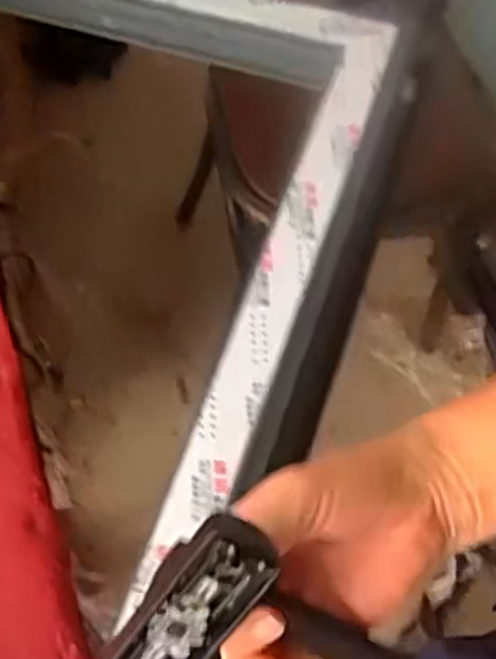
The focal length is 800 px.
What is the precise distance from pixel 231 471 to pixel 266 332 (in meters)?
0.097

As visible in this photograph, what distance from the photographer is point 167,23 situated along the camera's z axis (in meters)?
0.690

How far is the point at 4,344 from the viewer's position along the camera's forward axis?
21.83 inches

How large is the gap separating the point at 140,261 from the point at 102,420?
0.994 meters

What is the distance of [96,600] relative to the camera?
1194 mm

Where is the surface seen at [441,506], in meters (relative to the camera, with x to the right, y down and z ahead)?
(0.085, 0.081, 0.366)

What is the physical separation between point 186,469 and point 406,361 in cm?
114.3

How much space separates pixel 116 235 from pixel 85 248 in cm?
9.9

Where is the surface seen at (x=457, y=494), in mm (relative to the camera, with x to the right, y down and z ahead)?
(91, 75, 366)

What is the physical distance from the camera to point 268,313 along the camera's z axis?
512 mm

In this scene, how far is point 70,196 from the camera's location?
213.8cm

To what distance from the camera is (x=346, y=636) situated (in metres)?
0.358

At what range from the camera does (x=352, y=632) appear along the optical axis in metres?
0.359

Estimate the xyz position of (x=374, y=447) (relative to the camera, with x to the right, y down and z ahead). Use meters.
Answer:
(0.055, 0.054, 0.366)

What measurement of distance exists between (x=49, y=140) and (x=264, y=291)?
1.606m

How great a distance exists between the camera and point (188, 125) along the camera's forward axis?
2.203 meters

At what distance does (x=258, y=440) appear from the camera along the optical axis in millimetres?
469
